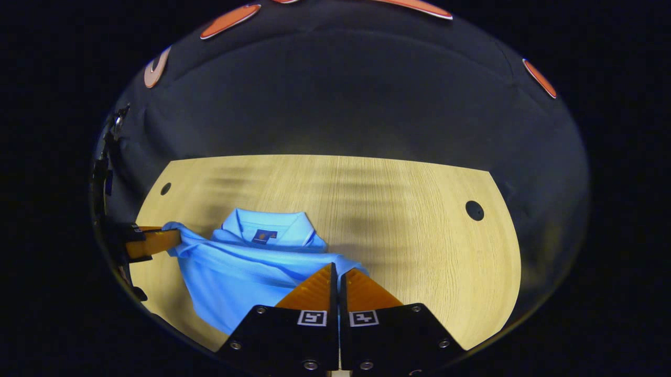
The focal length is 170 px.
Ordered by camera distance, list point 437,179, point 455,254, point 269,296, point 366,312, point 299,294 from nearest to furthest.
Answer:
1. point 366,312
2. point 299,294
3. point 269,296
4. point 455,254
5. point 437,179

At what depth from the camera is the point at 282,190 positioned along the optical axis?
0.33 meters

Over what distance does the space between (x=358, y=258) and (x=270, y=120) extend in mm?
326

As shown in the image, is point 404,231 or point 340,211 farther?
point 340,211

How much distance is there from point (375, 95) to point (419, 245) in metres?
0.29

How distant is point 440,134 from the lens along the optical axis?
28.4 cm

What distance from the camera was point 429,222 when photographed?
262mm

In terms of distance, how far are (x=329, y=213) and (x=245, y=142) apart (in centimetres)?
27.9

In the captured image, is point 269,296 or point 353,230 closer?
point 269,296

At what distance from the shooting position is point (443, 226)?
25.2 cm

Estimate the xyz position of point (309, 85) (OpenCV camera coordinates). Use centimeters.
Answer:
(-4.6, -20.5, 22.7)

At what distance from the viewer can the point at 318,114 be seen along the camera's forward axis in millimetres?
280

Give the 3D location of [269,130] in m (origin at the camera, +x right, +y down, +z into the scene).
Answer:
(-0.143, -0.151, 0.315)

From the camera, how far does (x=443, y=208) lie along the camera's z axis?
0.919 feet

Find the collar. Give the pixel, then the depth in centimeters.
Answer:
(264,225), 26.6 centimeters

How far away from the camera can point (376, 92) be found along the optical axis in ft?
0.76

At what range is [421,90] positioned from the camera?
8.34 inches

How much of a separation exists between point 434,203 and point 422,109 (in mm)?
206

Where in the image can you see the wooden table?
(408, 209)
